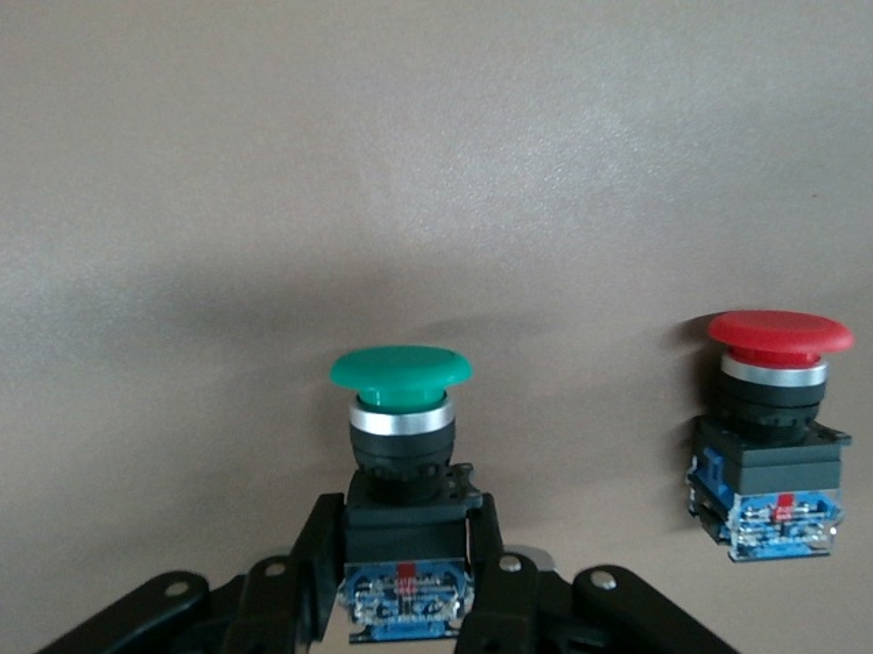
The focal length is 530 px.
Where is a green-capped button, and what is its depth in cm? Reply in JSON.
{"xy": [396, 378], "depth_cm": 13.7}
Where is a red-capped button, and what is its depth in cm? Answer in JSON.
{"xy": [768, 339], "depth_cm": 15.8}
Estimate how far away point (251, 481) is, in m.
0.185
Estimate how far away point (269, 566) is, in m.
0.117
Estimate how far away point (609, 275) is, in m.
0.178
